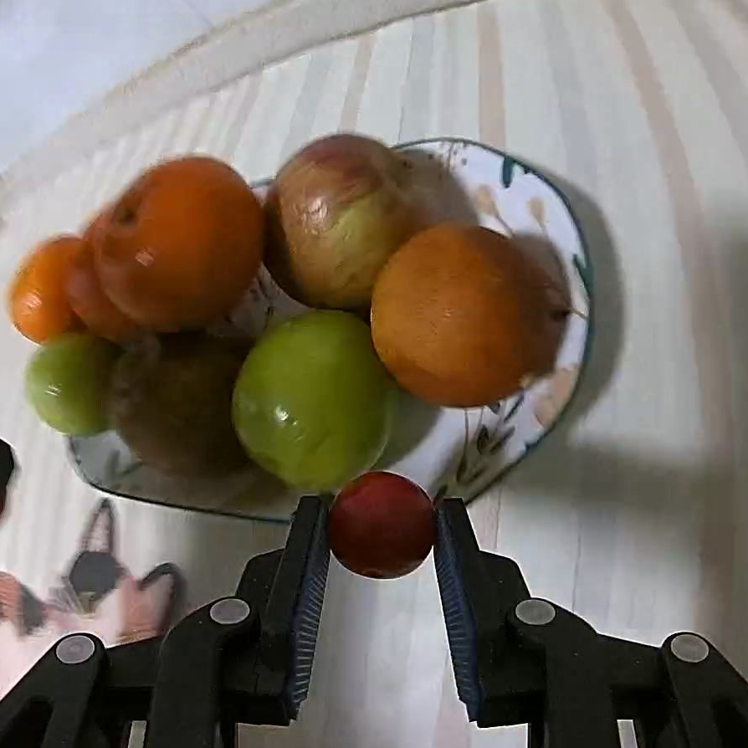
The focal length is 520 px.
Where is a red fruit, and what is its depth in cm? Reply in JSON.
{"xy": [381, 520], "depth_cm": 11.0}
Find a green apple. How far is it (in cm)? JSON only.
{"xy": [69, 373], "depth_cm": 21.6}
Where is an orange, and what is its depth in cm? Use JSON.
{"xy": [41, 313], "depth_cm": 22.9}
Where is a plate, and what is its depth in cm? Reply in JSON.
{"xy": [455, 453], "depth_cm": 17.0}
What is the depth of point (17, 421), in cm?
33.9
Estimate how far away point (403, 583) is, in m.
0.176
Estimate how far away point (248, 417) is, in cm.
15.8
